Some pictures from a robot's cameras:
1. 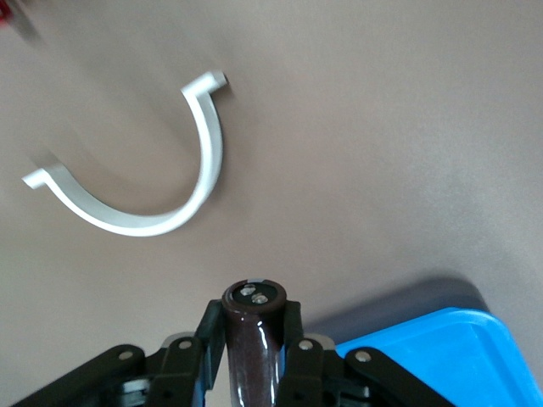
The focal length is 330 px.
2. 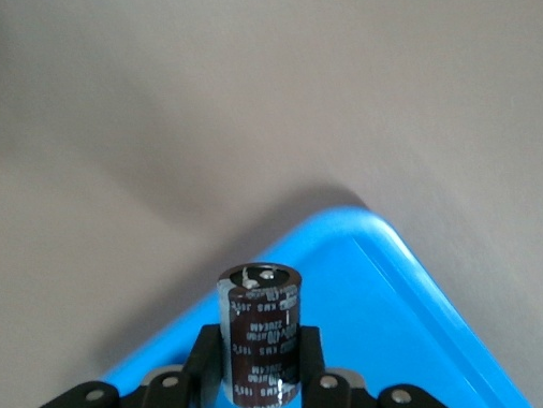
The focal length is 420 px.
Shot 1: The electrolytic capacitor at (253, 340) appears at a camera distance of 5.6 inches.
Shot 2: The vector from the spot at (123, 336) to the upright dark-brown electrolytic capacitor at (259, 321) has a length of 7.4 inches.
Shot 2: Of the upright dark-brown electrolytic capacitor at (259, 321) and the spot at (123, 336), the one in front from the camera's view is the upright dark-brown electrolytic capacitor at (259, 321).
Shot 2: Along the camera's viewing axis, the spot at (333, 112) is 9.8 inches out.
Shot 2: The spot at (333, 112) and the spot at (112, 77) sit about 5.2 inches from each other.
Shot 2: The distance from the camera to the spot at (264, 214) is 10.5 inches.
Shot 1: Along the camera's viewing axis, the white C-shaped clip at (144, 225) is 11.3 inches out.
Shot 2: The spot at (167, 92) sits 9.7 inches from the camera.
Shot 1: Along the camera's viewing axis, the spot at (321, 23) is 8.7 inches out.
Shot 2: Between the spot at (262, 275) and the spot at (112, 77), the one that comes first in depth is the spot at (262, 275).
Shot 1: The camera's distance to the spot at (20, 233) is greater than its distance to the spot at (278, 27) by 4.7 inches.
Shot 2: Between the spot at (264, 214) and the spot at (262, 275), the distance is 4.6 inches.
